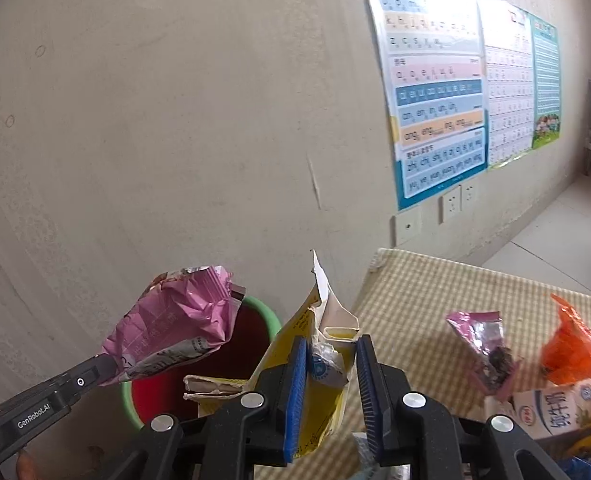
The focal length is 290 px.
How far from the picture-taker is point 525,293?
0.305 m

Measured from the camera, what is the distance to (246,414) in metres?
0.065

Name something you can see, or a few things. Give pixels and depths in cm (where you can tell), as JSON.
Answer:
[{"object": "orange bag", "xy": [573, 348], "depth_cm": 16.3}, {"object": "yellow carton", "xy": [285, 343]}, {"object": "table", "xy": [449, 296], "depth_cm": 34.8}]

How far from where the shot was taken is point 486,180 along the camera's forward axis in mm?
775

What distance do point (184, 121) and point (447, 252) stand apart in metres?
0.799

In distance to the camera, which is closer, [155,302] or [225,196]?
[155,302]

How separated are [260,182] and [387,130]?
0.926 feet

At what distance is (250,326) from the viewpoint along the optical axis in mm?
421

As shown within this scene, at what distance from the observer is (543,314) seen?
10.62 inches

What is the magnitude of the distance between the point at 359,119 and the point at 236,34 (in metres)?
0.278

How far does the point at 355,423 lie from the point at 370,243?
463 millimetres

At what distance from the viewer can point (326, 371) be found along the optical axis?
104 mm

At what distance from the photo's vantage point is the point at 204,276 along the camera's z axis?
17.7cm

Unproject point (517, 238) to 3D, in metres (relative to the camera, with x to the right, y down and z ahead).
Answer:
(0.954, -0.034, 1.008)

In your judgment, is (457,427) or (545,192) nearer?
(457,427)

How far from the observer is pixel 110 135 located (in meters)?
0.350

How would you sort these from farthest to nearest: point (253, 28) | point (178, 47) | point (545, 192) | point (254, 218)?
1. point (545, 192)
2. point (254, 218)
3. point (253, 28)
4. point (178, 47)

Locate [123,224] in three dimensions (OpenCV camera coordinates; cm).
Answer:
(-27.6, -3.2, 41.2)
